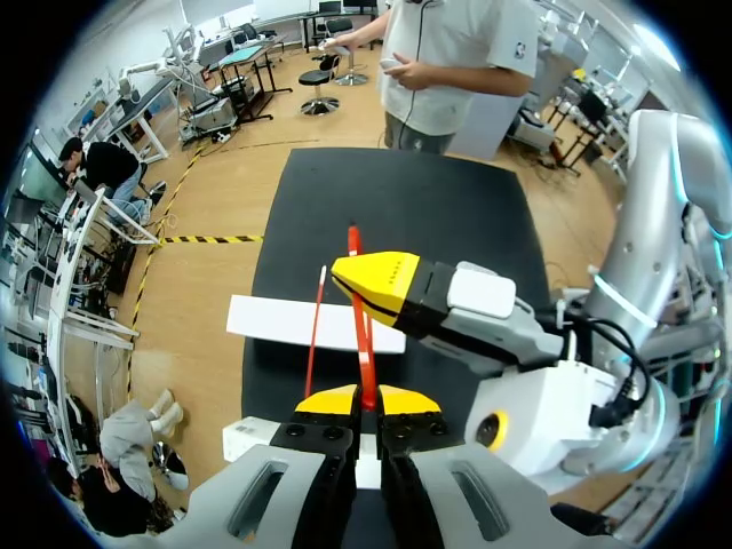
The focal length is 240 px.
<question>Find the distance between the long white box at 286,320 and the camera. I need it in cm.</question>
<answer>Seen from the camera, the long white box at 286,320 lies at a depth of 33.9 cm.</answer>
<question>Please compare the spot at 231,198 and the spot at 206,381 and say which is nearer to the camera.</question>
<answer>From the camera's viewpoint, the closer of the spot at 231,198 and the spot at 206,381 is the spot at 206,381.</answer>
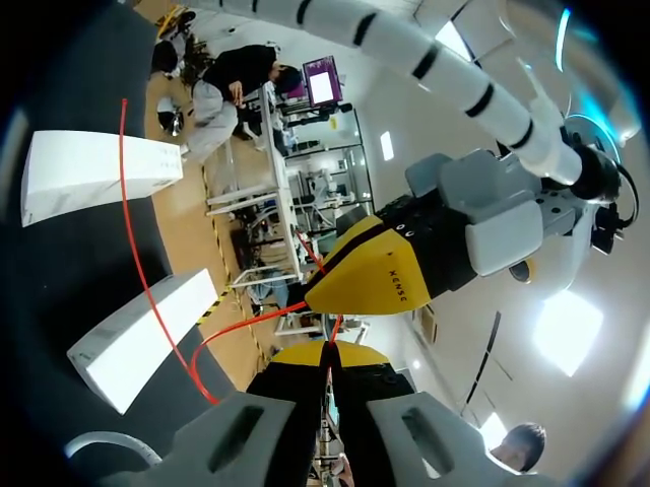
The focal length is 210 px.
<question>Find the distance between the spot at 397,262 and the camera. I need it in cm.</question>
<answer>Seen from the camera, the spot at 397,262 lies at a depth of 6.7 cm.</answer>
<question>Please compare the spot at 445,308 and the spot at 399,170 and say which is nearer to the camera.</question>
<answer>From the camera's viewpoint, the closer of the spot at 445,308 and the spot at 399,170 is the spot at 445,308.</answer>
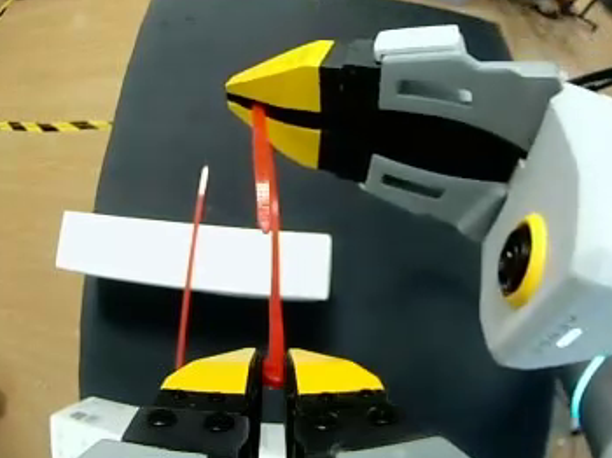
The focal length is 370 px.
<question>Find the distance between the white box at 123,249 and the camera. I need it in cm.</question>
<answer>Seen from the camera, the white box at 123,249 lies at a depth of 32.9 cm.</answer>
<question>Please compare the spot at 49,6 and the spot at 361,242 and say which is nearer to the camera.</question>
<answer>From the camera's viewpoint, the closer of the spot at 49,6 and the spot at 361,242 is the spot at 361,242.</answer>
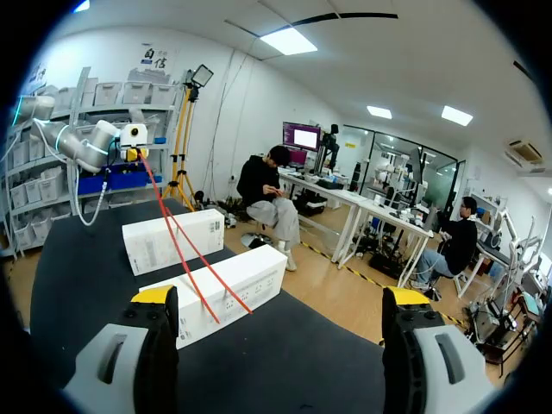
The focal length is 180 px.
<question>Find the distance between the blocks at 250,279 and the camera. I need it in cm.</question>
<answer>Seen from the camera, the blocks at 250,279 lies at a depth of 28.9 cm.</answer>
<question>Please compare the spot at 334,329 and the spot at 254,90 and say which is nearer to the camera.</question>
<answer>From the camera's viewpoint, the closer of the spot at 334,329 and the spot at 254,90 is the spot at 334,329.</answer>
